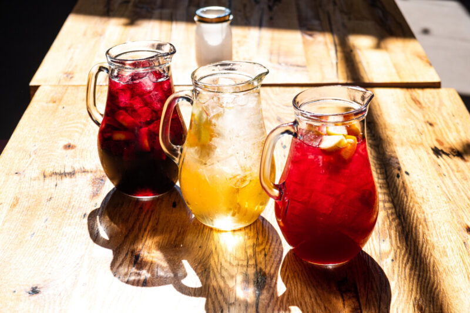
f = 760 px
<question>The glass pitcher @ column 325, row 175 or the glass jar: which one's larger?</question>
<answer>The glass pitcher</answer>
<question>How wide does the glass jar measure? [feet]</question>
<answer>~0.2 ft</answer>
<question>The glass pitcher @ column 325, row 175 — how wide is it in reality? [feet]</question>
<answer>~0.4 ft</answer>
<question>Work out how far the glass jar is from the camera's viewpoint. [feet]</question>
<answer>~4.9 ft</answer>
